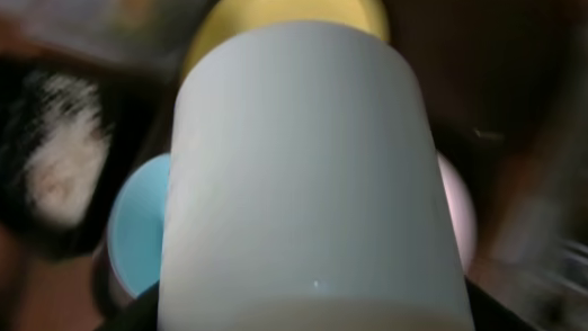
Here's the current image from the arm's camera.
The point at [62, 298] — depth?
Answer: It's roughly 39.3 cm from the lens.
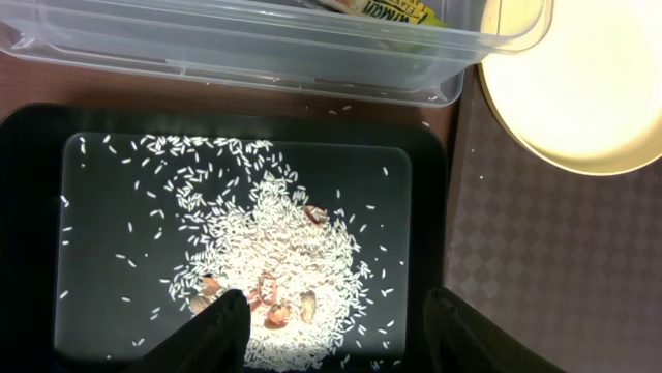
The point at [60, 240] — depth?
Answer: It's roughly 22.9 cm from the lens.
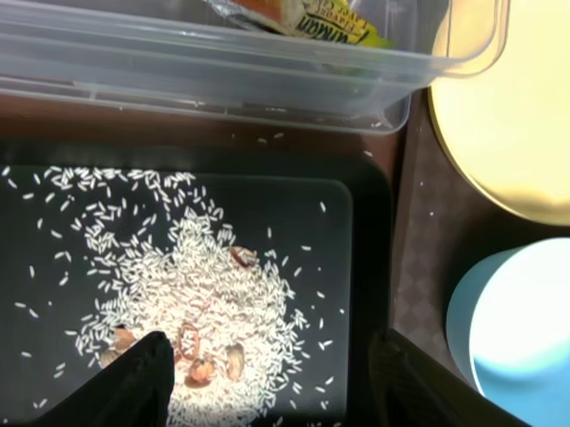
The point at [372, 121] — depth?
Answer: It's roughly 25.9 cm from the lens.
